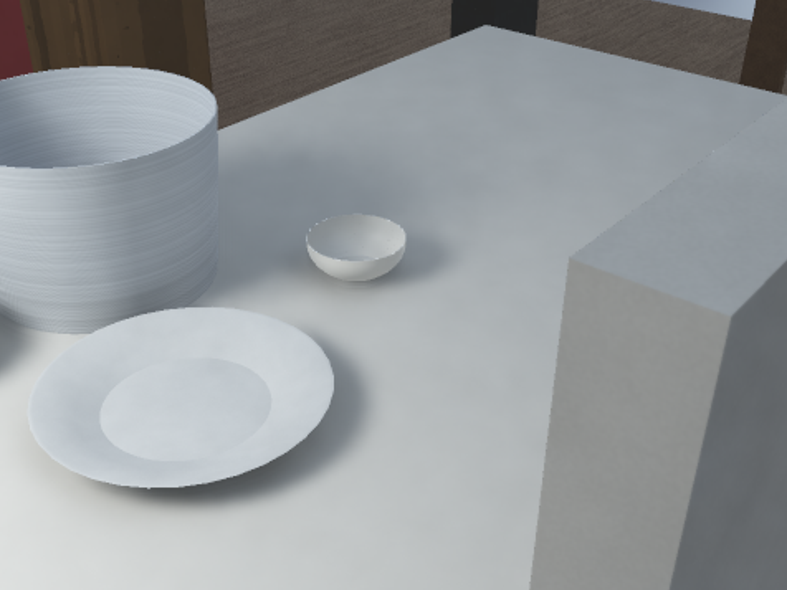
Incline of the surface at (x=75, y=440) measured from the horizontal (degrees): 23 degrees
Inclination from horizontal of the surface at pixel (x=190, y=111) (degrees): 86 degrees
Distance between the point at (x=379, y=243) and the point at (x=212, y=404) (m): 0.26 meters
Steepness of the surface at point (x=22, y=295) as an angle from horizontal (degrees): 85 degrees
